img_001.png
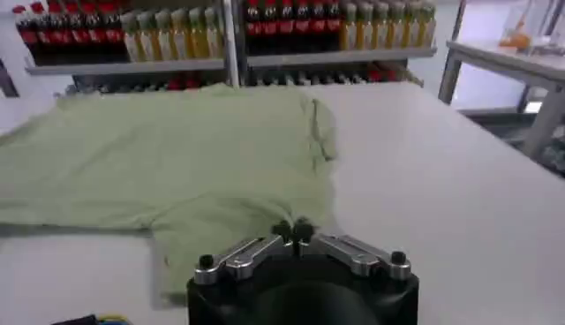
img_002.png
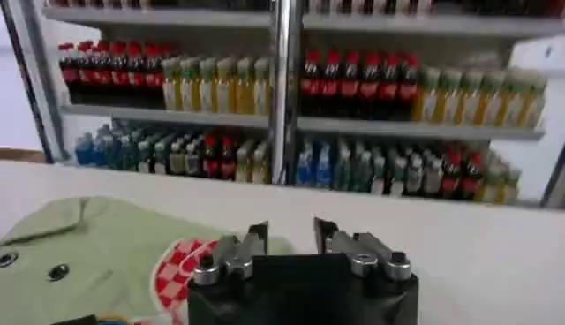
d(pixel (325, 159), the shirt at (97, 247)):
955 millimeters
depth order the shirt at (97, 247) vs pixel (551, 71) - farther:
pixel (551, 71)
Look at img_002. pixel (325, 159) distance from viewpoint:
1179 millimeters
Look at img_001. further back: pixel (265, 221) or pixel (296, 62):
pixel (296, 62)
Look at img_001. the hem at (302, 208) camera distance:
319 millimeters
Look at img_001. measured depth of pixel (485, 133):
468 millimeters
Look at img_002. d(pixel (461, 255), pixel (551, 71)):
1546 millimeters
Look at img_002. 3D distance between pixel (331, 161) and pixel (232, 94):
481 millimeters
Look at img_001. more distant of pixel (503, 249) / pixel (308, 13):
pixel (308, 13)
